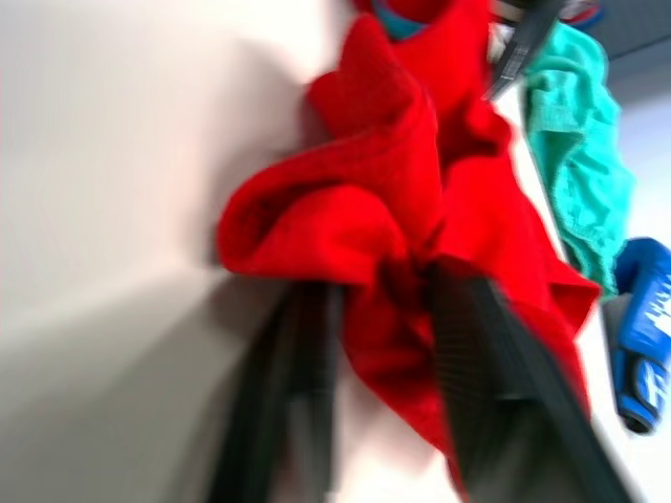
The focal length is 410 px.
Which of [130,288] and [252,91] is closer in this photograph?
[130,288]

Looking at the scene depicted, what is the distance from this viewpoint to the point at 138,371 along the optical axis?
0.227 ft

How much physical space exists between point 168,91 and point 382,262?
5.7cm

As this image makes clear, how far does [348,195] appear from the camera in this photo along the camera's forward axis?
0.251 ft

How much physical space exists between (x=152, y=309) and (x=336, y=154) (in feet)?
0.144

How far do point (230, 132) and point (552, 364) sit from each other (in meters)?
0.079

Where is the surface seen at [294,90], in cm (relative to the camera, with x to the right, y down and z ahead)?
(-1.2, -4.5, 11.8)

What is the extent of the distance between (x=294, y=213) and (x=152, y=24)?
5.4 cm

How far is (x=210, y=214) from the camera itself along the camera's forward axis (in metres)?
0.083

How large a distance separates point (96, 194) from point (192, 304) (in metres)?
0.025

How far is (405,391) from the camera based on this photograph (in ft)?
0.320

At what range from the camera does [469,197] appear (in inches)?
5.08

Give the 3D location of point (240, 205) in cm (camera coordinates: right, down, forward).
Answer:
(-1.9, -0.8, 8.1)

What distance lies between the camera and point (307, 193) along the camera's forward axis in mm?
80

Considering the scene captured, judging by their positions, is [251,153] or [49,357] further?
[251,153]

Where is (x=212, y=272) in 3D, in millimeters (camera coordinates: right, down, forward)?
(-24, 5, 81)

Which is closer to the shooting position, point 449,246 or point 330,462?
point 330,462

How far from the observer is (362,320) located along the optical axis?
90 millimetres

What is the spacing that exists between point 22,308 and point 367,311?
0.061m

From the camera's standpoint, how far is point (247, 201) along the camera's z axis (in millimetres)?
81

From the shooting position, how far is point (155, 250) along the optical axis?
7.5cm
